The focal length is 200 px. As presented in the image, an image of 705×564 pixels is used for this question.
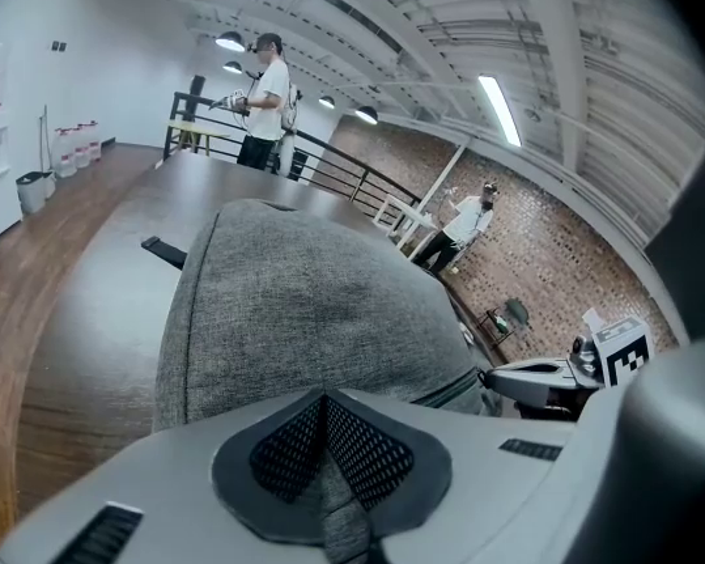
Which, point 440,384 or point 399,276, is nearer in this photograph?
point 440,384

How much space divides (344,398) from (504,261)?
3934mm

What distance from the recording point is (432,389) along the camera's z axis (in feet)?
0.43

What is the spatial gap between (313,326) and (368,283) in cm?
5.4

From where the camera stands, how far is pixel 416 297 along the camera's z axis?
16.5 cm

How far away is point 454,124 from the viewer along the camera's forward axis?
3404 mm

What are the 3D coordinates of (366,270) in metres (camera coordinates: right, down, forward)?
(0.011, -0.009, 0.155)

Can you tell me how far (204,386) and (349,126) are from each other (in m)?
7.21

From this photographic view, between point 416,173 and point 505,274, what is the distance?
285.1 centimetres

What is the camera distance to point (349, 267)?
149mm

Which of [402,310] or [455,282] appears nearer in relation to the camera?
[402,310]

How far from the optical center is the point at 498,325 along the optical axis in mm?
2731

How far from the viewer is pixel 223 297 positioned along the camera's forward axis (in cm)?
10.1

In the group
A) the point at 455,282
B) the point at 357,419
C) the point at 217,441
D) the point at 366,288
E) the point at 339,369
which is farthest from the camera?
the point at 455,282

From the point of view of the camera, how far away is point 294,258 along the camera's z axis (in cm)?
14.1

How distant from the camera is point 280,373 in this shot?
0.09 metres

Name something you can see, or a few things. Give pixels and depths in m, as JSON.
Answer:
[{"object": "grey bag fabric", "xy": [302, 285], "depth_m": 0.131}]

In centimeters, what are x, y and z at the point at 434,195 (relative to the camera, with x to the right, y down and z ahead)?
(177.0, -182.0, 392.9)
